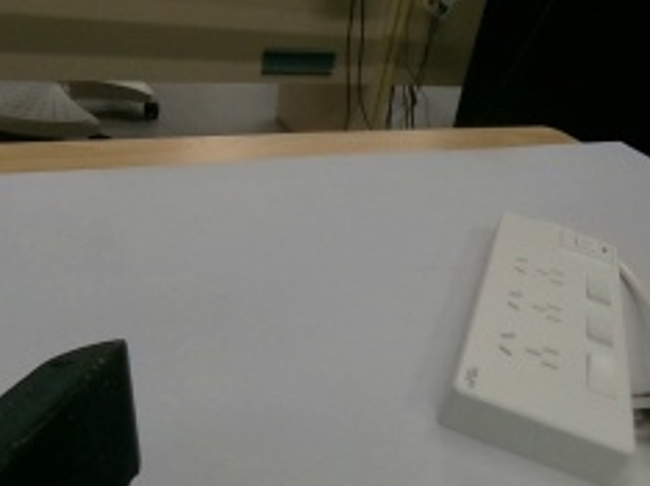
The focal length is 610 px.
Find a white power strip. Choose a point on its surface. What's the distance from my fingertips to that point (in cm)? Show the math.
Where the fingertips would meet: at (390, 368), depth ≈ 11.4 cm
White power strip: at (537, 401), depth ≈ 28.0 cm
Ahead = object depth - fingertip depth = 28.0 - 11.4 = 16.6 cm
Right of the fingertips ≈ 8.2 cm
Down from the fingertips ≈ 2.7 cm
Straight-line distance = sqrt(ahead^2 + right^2 + down^2) = sqrt(16.6^2 + 8.2^2 + 2.7^2) = 18.7 cm
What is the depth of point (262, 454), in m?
0.26
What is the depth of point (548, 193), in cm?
55.2
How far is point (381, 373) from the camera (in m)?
0.31
